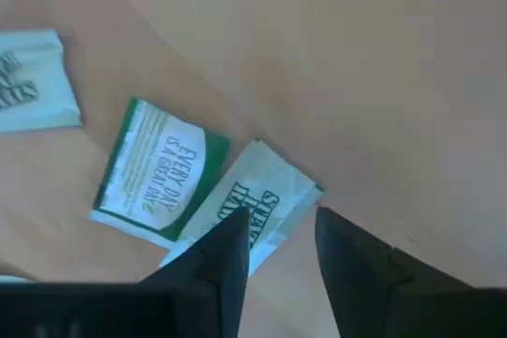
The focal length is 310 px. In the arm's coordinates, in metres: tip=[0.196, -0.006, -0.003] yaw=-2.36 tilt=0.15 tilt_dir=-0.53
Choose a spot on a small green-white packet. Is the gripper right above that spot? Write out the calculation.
Small green-white packet: at (264, 184)
Spot straight below the gripper: (282, 207)
Gap right in the picture ≈ -0.008 m
Gap up in the picture ≈ 0.009 m
Picture right, in the arm's axes = (cos(yaw), sin(yaw)) = (cos(-2.36), sin(-2.36)) = (-0.710, -0.704)
Picture up, in the arm's axes = (-sin(yaw), cos(yaw)) = (0.704, -0.710)
Move = gap right × picture right + gap up × picture up = -0.008 × (-0.710, -0.704) + 0.009 × (0.704, -0.710) = (0.012, -0.001) m
New position = tip + move = (0.196, -0.006) + (0.012, -0.001) = (0.208, -0.007) m
Distance to move = √(0.012² + (-0.001)²) = 0.012 m
Lined up (within 0.02 m)? 0.012 < 0.02, so yes
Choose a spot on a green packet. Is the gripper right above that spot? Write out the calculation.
Green packet: at (170, 154)
Spot straight below the gripper: (282, 207)
Gap right in the picture ≈ -0.044 m
Gap up in the picture ≈ 0.021 m
Picture right, in the arm's axes = (cos(yaw), sin(yaw)) = (cos(-2.36), sin(-2.36)) = (-0.710, -0.704)
Picture up, in the arm's axes = (-sin(yaw), cos(yaw)) = (0.704, -0.710)
Move = gap right × picture right + gap up × picture up = -0.044 × (-0.710, -0.704) + 0.021 × (0.704, -0.710) = (0.046, 0.016) m
New position = tip + move = (0.196, -0.006) + (0.046, 0.016) = (0.242, 0.010) m
Distance to move = √(0.046² + 0.016²) = 0.049 m
Lined up (within 0.02 m)? 0.049 ≥ 0.02, so no
